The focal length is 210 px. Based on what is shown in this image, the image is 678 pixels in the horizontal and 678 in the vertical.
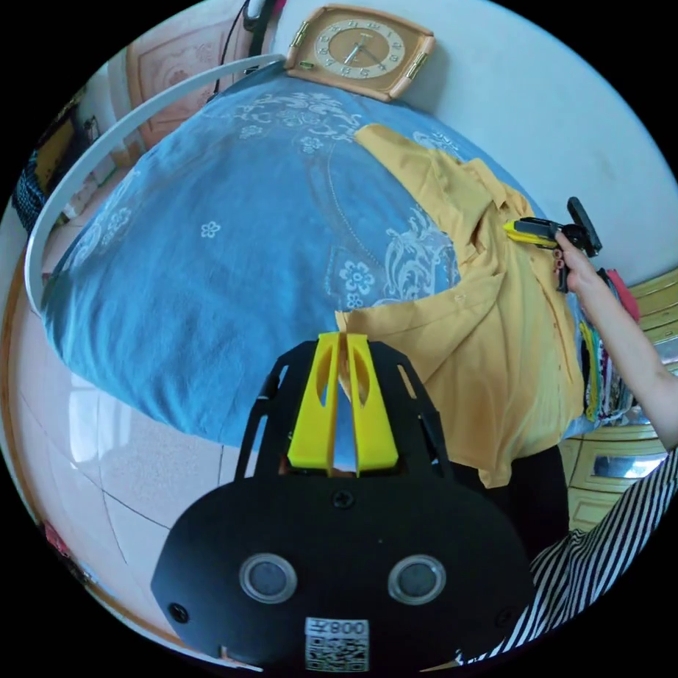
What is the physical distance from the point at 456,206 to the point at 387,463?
0.320 meters

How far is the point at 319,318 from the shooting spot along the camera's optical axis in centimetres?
17.1

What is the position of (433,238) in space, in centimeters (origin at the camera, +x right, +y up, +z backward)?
(12.0, 12.9, -23.2)

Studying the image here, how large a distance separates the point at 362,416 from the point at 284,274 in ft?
0.452

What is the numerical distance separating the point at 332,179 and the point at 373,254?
0.379 feet

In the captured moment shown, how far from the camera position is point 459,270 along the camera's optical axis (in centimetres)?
22.9

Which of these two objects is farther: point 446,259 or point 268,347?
point 446,259

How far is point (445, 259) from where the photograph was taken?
0.229 meters

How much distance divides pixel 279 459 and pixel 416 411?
5.4cm

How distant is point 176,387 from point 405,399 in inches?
6.46

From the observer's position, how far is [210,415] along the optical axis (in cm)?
13.7

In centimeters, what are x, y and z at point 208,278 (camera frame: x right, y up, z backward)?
(-10.9, 5.1, -15.0)

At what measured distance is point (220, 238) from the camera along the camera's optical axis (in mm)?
158

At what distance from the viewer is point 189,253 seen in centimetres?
14.8

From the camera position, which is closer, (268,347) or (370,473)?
(370,473)

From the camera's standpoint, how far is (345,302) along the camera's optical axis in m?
0.180

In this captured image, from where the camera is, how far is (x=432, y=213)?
0.775ft

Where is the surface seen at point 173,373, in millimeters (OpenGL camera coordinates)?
(-130, -26, -132)

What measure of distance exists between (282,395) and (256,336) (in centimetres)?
8.6

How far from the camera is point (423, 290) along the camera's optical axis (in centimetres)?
21.1

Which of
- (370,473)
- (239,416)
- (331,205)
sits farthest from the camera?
(331,205)

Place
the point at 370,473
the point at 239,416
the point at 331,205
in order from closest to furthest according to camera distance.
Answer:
the point at 370,473, the point at 239,416, the point at 331,205

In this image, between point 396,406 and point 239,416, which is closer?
point 396,406
